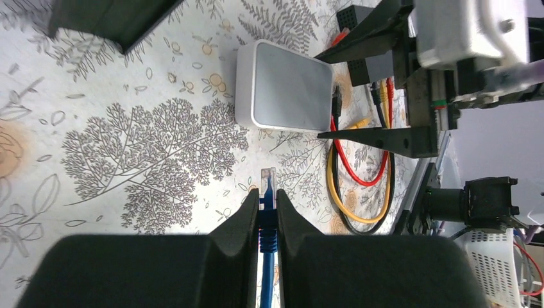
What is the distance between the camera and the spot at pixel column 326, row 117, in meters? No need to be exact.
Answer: Around 0.28 m.
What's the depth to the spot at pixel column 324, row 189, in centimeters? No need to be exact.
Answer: Around 31 cm.
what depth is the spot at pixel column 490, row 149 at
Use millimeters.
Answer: Around 723 mm.
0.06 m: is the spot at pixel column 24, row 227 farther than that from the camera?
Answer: Yes.
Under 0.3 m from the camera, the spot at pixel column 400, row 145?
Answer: Yes.
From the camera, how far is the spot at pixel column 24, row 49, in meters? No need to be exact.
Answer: Around 0.14 m.
